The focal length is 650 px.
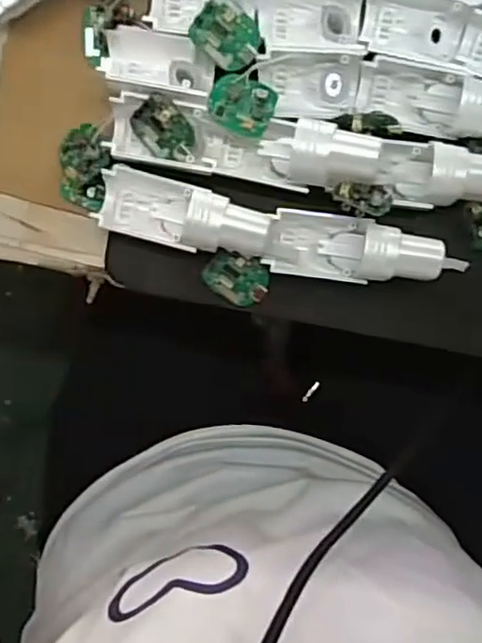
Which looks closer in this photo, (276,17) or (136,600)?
(136,600)

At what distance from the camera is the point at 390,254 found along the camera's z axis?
0.33 m

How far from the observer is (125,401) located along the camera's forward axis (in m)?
0.67

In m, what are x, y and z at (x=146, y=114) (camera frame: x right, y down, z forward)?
(-0.049, -0.108, 0.345)

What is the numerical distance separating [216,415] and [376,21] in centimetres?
43.6

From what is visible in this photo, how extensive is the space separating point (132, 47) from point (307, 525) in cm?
28.0

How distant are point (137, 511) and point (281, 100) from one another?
27.4cm

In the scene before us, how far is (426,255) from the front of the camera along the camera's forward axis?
333mm

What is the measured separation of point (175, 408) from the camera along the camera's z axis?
687 mm

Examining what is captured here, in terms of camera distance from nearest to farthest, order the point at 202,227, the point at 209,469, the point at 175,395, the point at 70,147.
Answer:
the point at 202,227, the point at 70,147, the point at 209,469, the point at 175,395

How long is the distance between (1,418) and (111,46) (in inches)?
33.77

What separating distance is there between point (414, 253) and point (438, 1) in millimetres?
136

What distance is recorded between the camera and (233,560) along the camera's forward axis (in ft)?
1.00

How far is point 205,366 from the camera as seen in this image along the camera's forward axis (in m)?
0.69

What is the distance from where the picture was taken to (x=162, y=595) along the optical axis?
0.29 m

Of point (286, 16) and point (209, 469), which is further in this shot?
point (209, 469)

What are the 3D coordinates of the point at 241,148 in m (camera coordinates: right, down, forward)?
(0.001, -0.096, 0.364)

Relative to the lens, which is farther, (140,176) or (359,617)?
(140,176)

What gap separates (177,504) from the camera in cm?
42.9

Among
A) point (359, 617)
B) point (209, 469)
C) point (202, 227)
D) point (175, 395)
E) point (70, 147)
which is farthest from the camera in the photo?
point (175, 395)

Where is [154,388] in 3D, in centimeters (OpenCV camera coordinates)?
(-9.0, 7.0, 68.0)

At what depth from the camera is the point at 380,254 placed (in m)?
0.33
